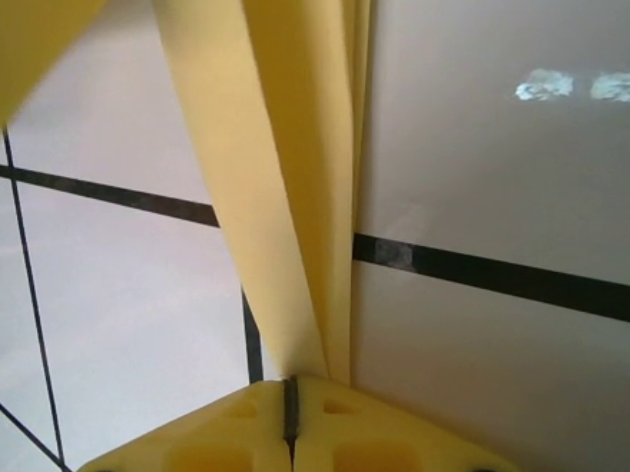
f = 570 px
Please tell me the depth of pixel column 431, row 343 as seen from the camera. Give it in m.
Approx. 0.078m.
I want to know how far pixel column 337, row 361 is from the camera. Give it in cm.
Approx. 8.9cm.
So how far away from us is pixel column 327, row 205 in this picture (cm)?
Approx. 8.1cm.
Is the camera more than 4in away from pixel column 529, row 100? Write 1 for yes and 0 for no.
0
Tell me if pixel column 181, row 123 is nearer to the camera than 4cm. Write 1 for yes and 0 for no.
0
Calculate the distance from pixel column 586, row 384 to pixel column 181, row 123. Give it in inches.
Approx. 3.0in.
